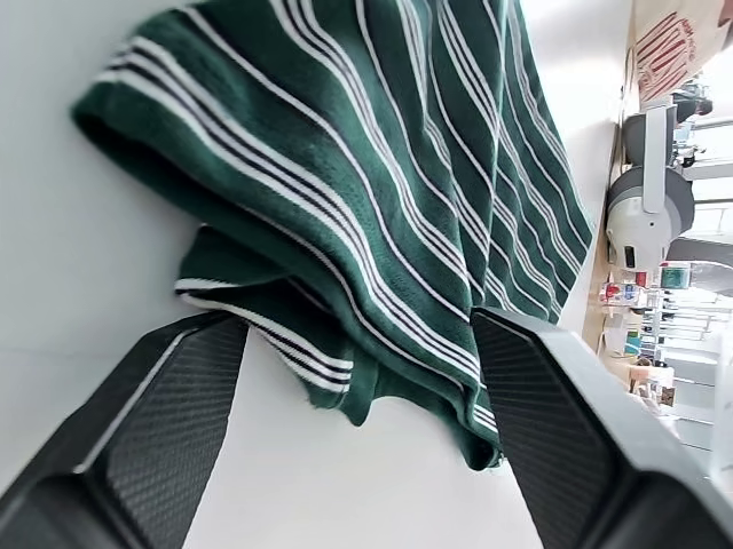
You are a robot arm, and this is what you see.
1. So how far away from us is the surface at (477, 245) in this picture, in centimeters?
16.2
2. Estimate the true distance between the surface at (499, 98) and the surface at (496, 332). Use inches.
4.9
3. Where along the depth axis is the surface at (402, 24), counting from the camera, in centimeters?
10.4
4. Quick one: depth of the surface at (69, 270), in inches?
2.7
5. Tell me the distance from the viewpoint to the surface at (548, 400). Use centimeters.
6.4
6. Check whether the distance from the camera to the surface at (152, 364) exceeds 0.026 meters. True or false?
True
